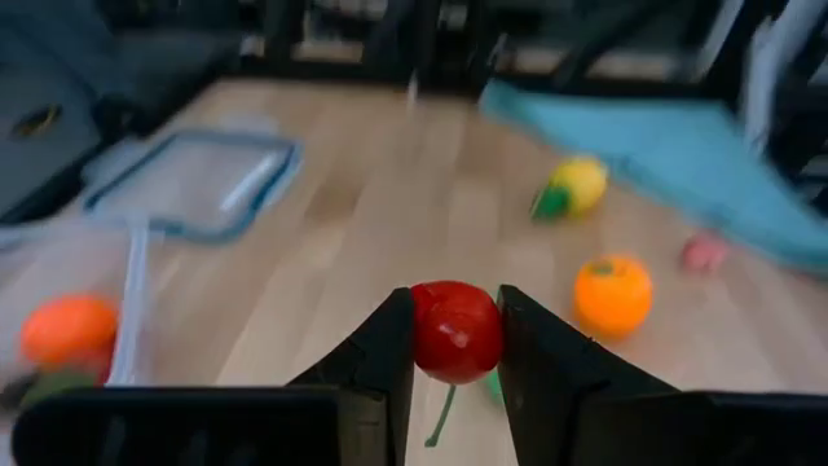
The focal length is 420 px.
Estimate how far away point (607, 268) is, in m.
0.290
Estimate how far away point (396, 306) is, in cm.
9.3
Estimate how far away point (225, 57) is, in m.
0.665
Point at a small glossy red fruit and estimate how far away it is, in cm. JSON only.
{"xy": [453, 329], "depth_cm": 9.1}
